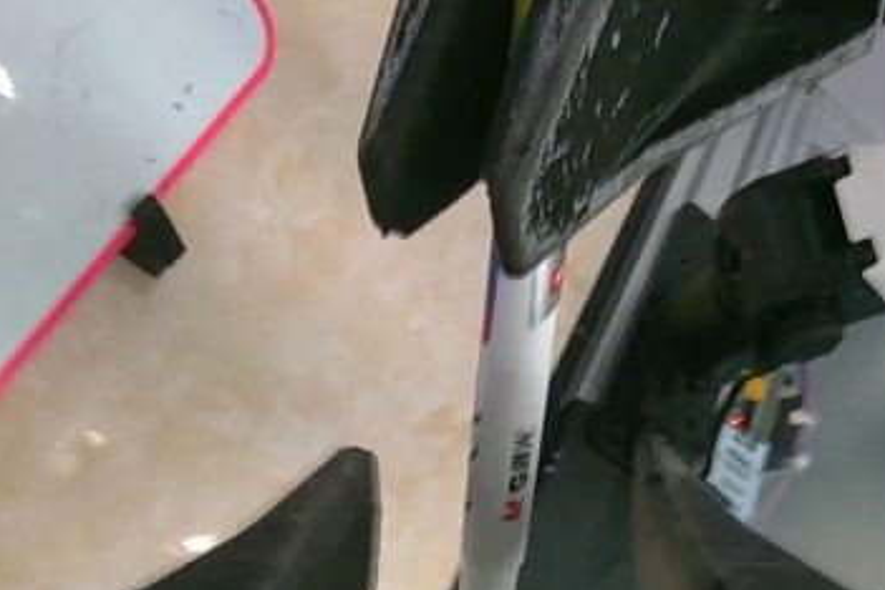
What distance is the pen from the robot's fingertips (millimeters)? I estimate 7 mm.
